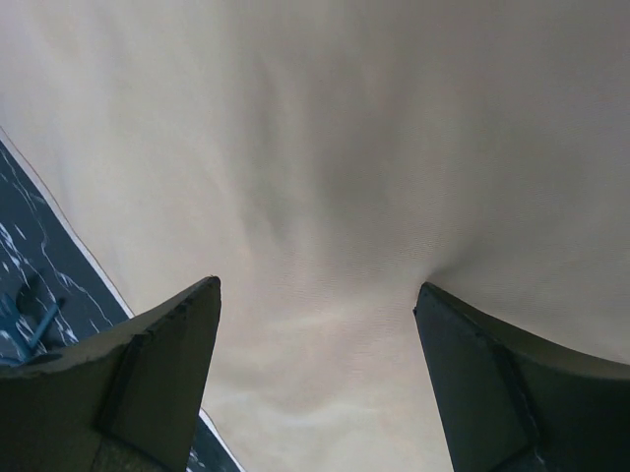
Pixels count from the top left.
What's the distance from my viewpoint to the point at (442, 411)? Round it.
~12 cm

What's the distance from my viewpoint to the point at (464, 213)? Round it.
~13 cm

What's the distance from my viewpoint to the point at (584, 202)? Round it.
~11 cm

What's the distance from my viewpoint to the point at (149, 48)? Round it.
~14 cm

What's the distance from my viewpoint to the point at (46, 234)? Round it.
~24 cm

